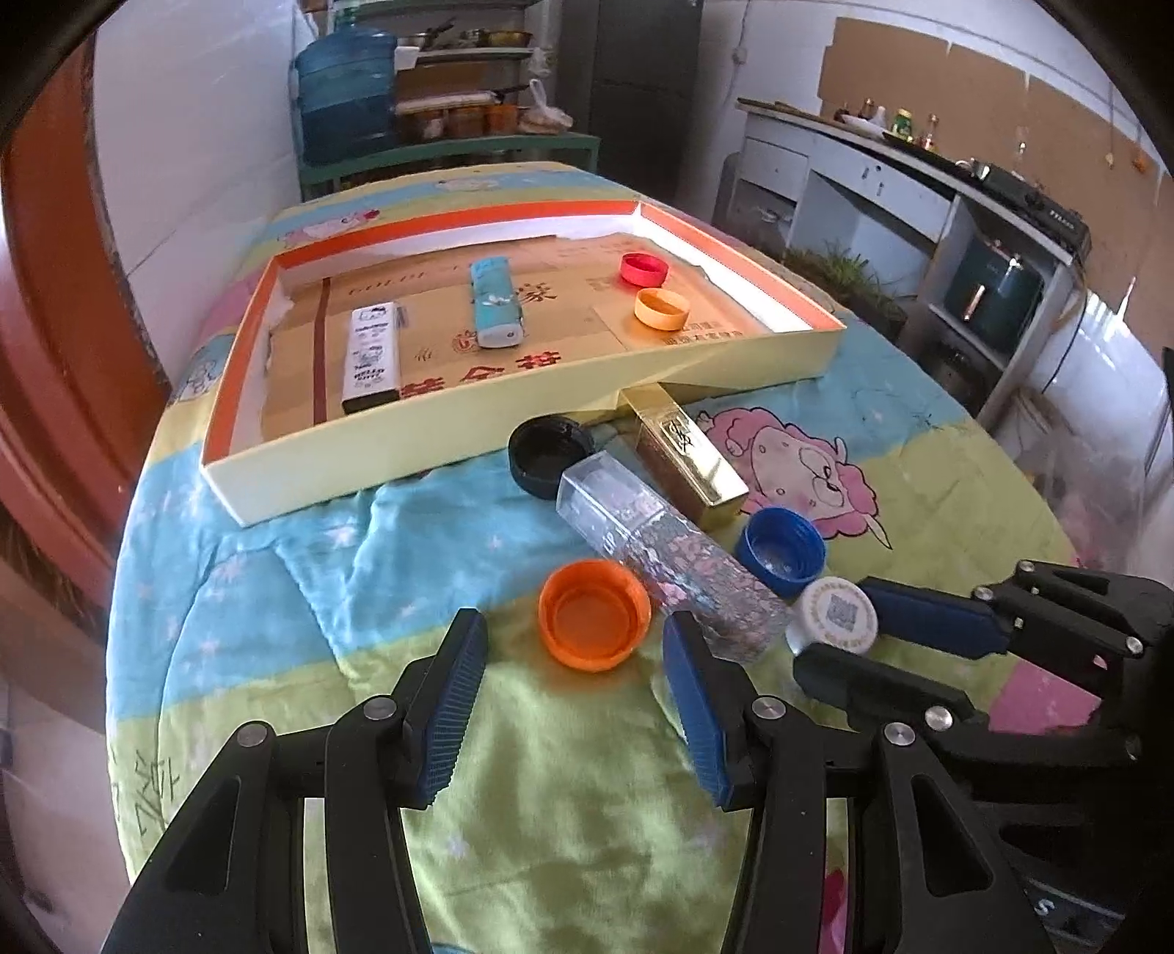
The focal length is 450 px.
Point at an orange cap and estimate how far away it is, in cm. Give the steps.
Position in the image: (593, 604)
Edge pixels: (594, 559), (594, 671)
Size in pixels = 671 - 559 = 112 px
Physical size: about 3.2 cm
Depth = focal length * physical size / size in pixels = 450 * 3.2 / 112 = 12.9 cm
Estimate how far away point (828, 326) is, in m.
0.213
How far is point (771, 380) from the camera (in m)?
0.206
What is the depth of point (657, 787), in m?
0.100
